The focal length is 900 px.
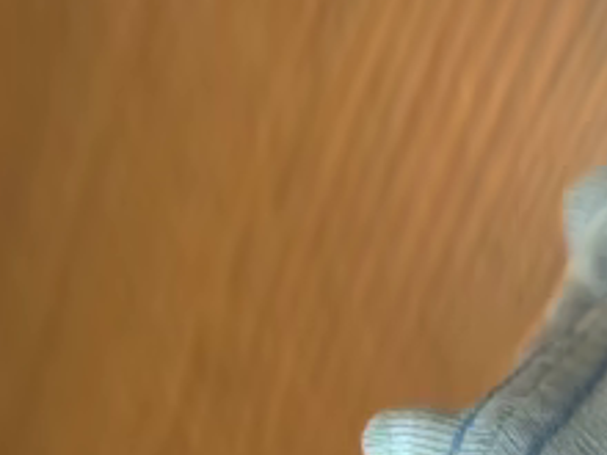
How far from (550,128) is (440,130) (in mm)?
39

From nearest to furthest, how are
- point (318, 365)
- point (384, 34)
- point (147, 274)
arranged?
1. point (384, 34)
2. point (318, 365)
3. point (147, 274)

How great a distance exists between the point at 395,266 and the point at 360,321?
26mm

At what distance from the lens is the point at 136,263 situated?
393mm

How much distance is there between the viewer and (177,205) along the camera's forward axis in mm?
372

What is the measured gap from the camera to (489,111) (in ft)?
0.888

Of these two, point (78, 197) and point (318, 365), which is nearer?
point (318, 365)

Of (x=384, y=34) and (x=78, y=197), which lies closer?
(x=384, y=34)

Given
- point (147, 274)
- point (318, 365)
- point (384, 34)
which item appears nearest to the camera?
point (384, 34)

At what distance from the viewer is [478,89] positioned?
0.273 metres

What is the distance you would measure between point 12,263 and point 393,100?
0.777 feet

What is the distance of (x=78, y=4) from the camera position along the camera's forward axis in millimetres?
400

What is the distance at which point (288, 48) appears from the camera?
32.4cm

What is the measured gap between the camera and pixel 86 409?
1.407 feet

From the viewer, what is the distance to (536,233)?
0.264 metres

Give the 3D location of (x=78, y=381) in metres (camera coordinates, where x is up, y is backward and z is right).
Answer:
(-0.071, -0.430, -0.100)

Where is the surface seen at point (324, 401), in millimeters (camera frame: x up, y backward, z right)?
(-64, -329, 9)

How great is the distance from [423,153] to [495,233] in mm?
36

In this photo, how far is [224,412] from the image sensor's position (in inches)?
14.41

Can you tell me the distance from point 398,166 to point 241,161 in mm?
73

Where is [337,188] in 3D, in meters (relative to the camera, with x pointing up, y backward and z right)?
(0.013, -0.315, 0.013)

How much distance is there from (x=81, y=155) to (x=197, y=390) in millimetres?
115
